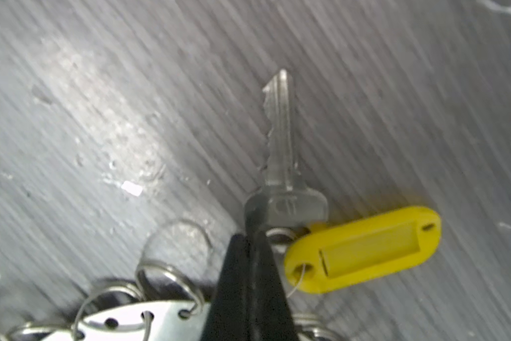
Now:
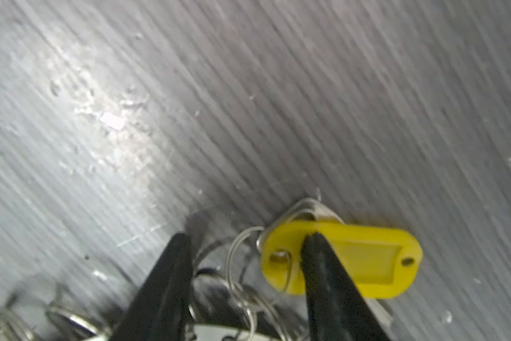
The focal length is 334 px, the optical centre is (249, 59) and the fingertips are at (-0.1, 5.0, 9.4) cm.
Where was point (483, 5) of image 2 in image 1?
[473, 87]
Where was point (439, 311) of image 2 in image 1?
out of view
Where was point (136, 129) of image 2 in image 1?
[153, 196]
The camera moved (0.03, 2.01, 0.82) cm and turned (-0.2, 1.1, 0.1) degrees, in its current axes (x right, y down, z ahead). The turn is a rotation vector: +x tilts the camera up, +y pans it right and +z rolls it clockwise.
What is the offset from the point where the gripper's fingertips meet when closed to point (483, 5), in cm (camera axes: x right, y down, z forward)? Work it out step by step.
In image 1: (473, 87)
Lens distortion: small
Without the rotation = (473, 87) rotated by (0.2, -1.1, -0.1) degrees = (464, 85)
Parallax in y = 85 - 5 = 80 px
Pixels from centre = 85 - 59 = 26 px
Depth = (focal length · move down - pixels from centre · move ahead) / parallax = (334 · 2.01 - 26 · 0.82) / 80 = (671.34 - 21.32) / 80 = 650.02 / 80 = 8.1 cm
Right of the camera = (x - centre x) · depth / focal length = (483 - 249) · 8.1 / 334 = 5.7 cm
Down from the camera = (y - centre y) · depth / focal length = (5 - 59) · 8.1 / 334 = -1.3 cm
From the fingertips = (right, down, depth) - fingertips = (5.7, -1.3, 8.1) - (-0.1, 5.0, 9.4) = (5.8, -6.3, -1.3) cm
Between the fingers? no
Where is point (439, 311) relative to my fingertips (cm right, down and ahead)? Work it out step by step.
In image 1: out of view, so can't triangulate
Estimated depth ≈ 10.8 cm
Right of the camera ≈ 6.2 cm
Down from the camera ≈ 7.7 cm
From the fingertips = (right, down, depth) - fingertips = (6.2, 7.7, 10.8) - (-0.1, 5.0, 9.4) = (6.3, 2.7, 1.4) cm
Between the fingers? no
